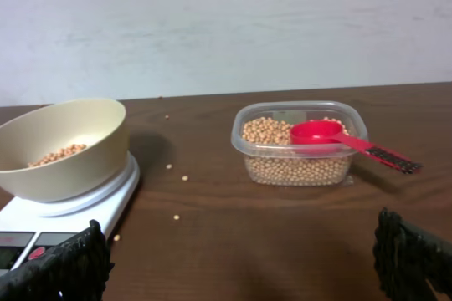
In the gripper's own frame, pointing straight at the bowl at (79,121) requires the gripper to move down.
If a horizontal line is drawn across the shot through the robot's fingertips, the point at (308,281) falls below it.
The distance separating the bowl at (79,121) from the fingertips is 0.384 metres.
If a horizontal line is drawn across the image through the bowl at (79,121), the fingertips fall below it.
